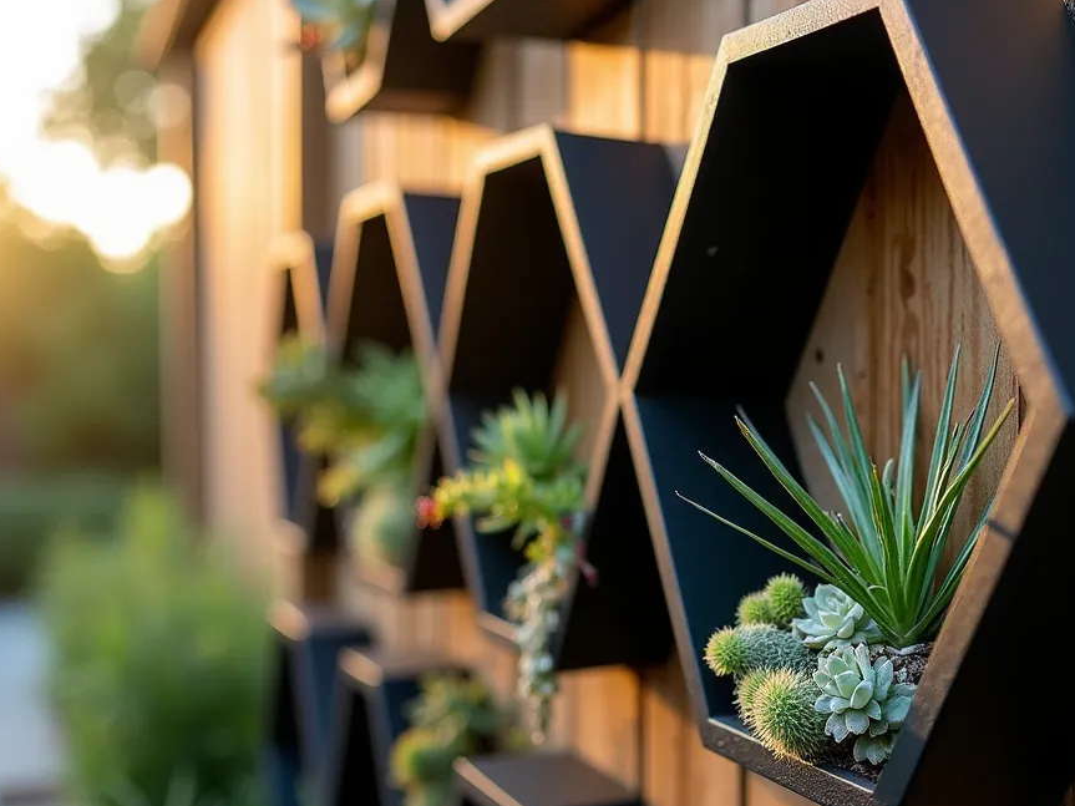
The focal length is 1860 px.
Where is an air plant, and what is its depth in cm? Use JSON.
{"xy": [883, 510], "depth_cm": 80.6}
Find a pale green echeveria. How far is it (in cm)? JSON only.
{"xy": [862, 700], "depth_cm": 78.8}
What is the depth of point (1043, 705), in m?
0.781
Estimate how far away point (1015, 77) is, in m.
0.773
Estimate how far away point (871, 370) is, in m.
0.947
